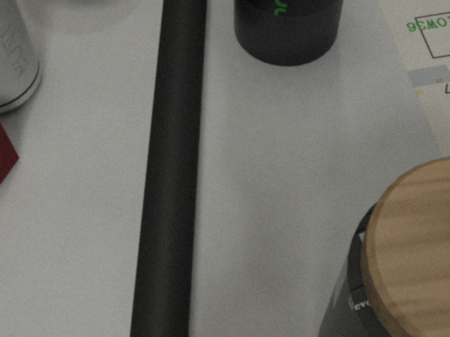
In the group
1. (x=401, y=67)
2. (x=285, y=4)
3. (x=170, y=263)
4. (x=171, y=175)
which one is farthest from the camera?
(x=401, y=67)

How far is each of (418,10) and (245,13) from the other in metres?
0.109

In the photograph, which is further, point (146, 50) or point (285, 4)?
point (146, 50)

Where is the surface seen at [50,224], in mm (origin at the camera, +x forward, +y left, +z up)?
(328, 85, -27)

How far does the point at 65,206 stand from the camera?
0.333 metres

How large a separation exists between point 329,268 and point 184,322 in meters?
0.075

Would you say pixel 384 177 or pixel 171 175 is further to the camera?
pixel 384 177

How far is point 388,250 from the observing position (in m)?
0.189

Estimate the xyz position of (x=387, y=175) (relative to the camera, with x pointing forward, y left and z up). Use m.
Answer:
(0.339, -0.081, -0.003)

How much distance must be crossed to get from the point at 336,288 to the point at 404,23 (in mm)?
210

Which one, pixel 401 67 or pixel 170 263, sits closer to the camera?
pixel 170 263

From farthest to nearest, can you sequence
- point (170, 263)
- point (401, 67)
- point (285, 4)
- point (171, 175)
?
point (401, 67)
point (285, 4)
point (171, 175)
point (170, 263)

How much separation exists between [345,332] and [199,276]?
107mm

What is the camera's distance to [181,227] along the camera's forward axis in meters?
0.300

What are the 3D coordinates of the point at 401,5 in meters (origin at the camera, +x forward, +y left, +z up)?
(0.396, -0.104, 0.095)

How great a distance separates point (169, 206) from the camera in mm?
303

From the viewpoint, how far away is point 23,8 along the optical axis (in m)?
0.399

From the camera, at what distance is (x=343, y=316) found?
218 millimetres

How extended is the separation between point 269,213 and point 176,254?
0.189 feet

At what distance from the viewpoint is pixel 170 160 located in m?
0.315

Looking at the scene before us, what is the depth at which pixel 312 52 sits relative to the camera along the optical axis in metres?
0.369

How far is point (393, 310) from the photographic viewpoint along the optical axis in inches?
7.14

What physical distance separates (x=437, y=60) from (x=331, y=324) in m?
0.194
